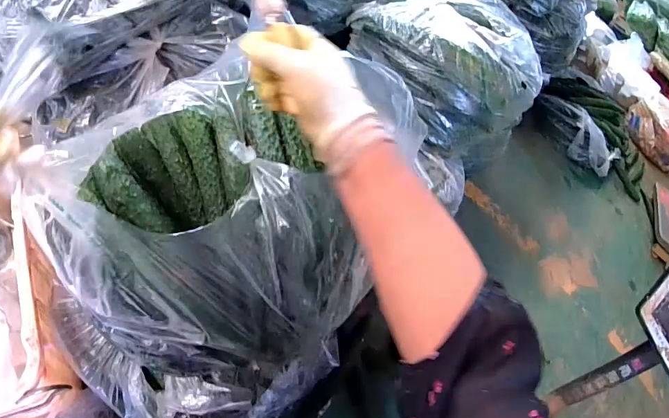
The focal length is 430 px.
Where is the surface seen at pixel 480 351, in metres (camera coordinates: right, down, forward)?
(0.106, 0.093, 0.270)

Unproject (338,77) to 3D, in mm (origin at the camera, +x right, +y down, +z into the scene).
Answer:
(7, -104, 329)

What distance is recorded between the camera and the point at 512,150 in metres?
1.53

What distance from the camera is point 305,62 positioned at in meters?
0.33

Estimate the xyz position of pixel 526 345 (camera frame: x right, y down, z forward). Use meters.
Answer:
(0.150, 0.095, 0.284)

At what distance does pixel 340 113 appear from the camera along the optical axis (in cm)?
32.6

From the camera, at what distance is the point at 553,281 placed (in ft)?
3.88

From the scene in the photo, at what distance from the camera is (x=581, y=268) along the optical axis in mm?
1257

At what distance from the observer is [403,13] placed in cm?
81.2

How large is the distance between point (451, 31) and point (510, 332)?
2.179 feet

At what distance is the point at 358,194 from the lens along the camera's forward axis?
33.6 centimetres

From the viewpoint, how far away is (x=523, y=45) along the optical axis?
2.605ft

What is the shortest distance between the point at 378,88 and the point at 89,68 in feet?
1.69

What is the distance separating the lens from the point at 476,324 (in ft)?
0.91
